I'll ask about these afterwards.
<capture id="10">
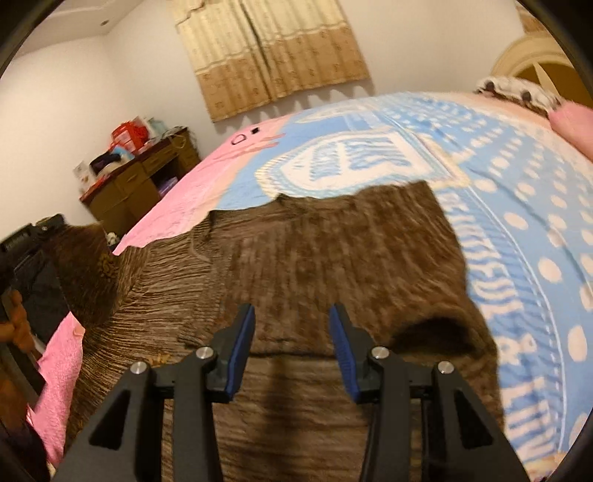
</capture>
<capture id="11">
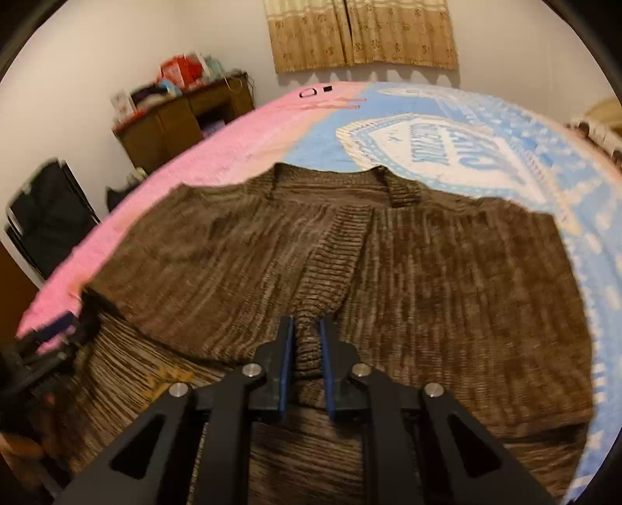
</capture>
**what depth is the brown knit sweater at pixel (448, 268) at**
12.0 cm

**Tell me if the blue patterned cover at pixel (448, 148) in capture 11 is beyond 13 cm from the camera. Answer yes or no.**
yes

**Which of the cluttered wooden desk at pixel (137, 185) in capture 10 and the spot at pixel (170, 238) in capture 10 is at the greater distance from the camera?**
the cluttered wooden desk at pixel (137, 185) in capture 10

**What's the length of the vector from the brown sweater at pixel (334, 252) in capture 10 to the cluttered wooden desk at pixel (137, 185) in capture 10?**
170.8 cm

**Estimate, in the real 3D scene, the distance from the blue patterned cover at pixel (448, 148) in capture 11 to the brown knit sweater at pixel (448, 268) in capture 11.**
21.9 cm

